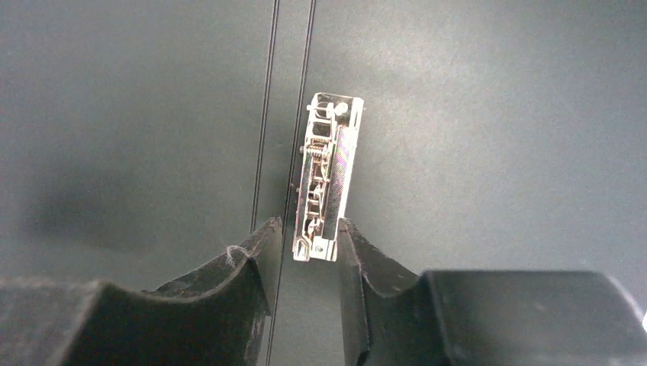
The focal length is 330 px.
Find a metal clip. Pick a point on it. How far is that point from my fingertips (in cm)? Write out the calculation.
Where the fingertips would meet: pixel (306, 225), depth ≈ 14.9 cm
Metal clip: pixel (336, 110), depth ≈ 18.6 cm
Forward = object depth - fingertip depth = 18.6 - 14.9 = 3.7 cm
Right of the fingertips ≈ 1.5 cm
Down from the fingertips ≈ -6.0 cm
Distance = √(forward² + right² + down²) = √(3.7² + 1.5² + (-6.0)²) = 7.2 cm
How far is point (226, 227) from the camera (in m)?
0.207
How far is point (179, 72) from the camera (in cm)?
18.7
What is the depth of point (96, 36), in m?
0.185
